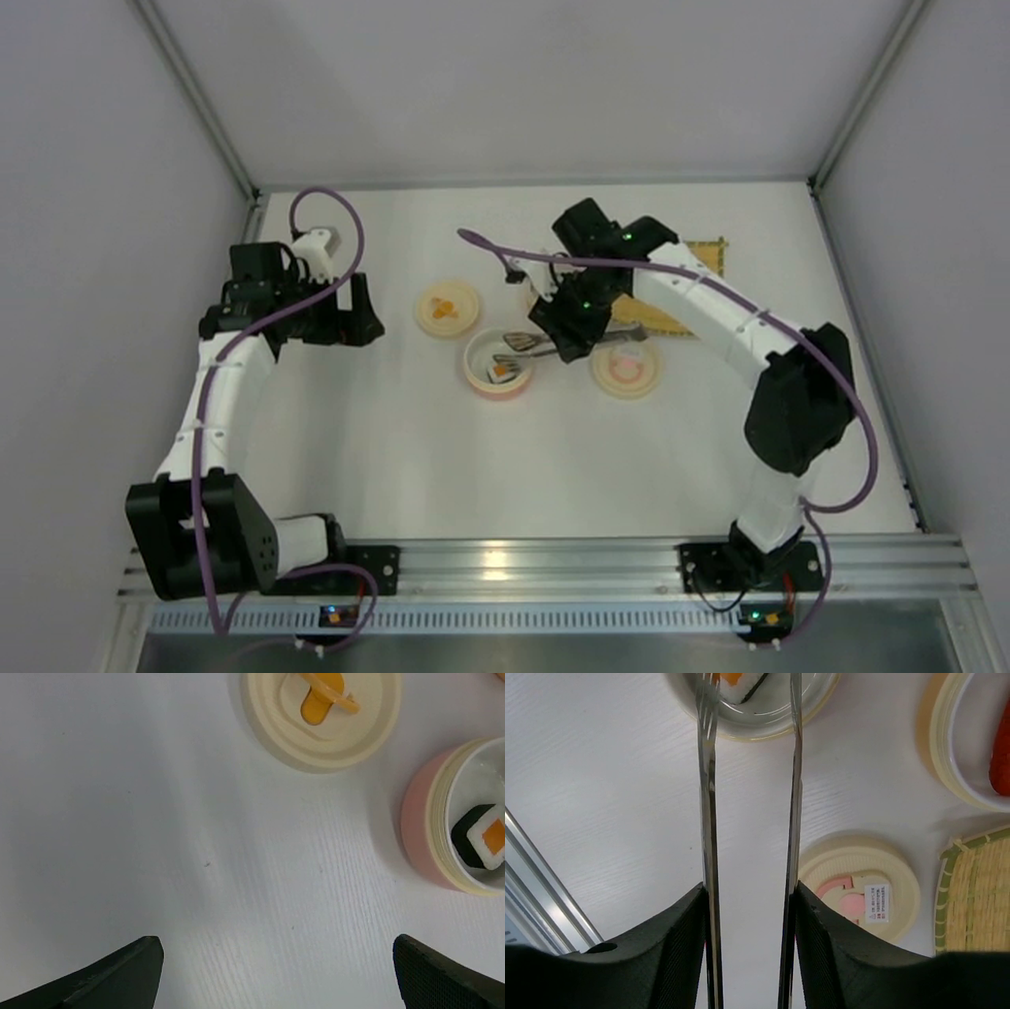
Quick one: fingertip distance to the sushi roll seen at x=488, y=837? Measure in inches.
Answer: 9.1 inches
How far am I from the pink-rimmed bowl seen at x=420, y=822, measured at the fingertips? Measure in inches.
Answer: 7.4 inches
